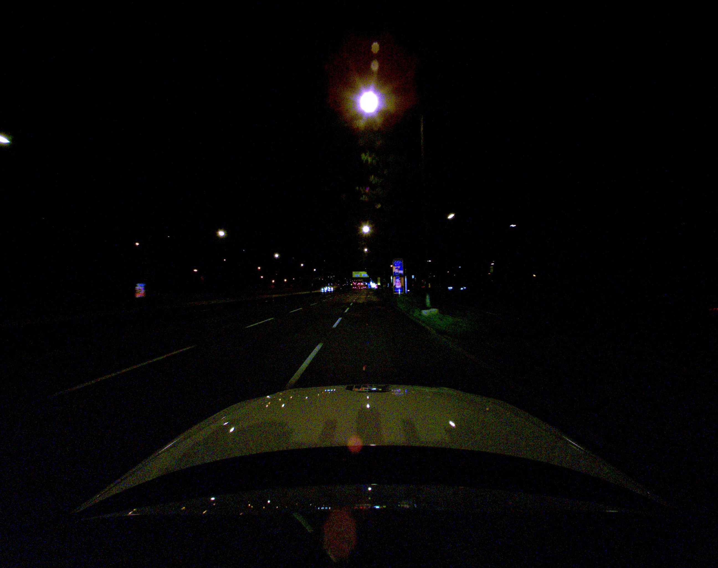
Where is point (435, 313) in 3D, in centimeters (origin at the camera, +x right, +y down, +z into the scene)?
(258, 112, 977)

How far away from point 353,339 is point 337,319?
15.4 ft

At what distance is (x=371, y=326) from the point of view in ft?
32.8

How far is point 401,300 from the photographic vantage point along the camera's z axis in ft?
66.5

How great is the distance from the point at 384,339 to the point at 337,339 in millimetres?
1311

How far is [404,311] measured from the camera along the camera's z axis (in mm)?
15082

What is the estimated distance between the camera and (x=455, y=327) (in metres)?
8.36

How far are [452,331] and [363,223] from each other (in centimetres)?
1121

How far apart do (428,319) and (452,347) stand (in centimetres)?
384

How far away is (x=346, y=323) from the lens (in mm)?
10763

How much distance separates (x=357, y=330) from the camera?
354 inches

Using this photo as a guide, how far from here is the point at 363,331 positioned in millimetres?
8780

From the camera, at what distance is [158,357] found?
18.4 ft

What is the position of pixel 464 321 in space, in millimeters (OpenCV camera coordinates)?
(3279, 1252, 8791)

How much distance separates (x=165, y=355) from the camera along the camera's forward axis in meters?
5.78

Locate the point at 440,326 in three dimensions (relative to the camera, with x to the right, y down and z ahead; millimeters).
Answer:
(2548, 1452, 8898)
